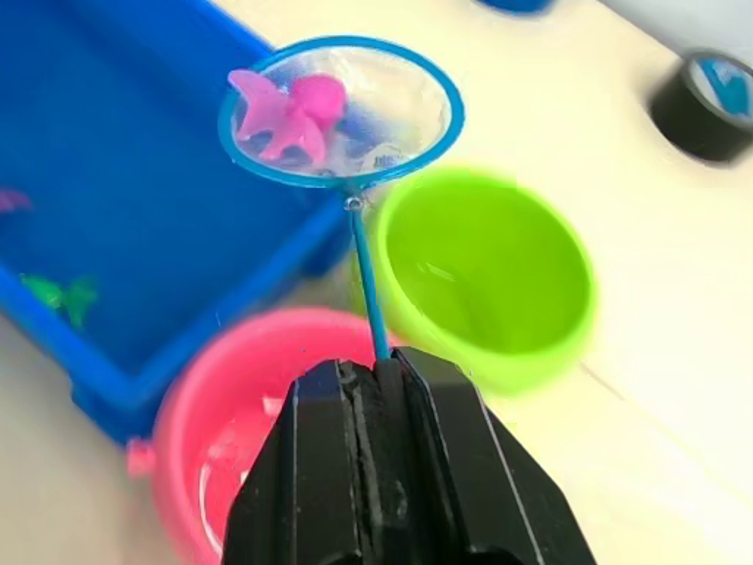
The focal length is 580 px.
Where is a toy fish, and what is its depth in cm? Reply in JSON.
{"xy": [297, 118], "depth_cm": 19.0}
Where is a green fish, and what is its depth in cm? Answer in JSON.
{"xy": [75, 297], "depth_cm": 28.7}
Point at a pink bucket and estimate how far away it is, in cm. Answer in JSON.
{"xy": [190, 436], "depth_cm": 23.8}
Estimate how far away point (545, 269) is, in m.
0.31
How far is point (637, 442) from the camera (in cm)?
34.4
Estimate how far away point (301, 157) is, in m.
0.18
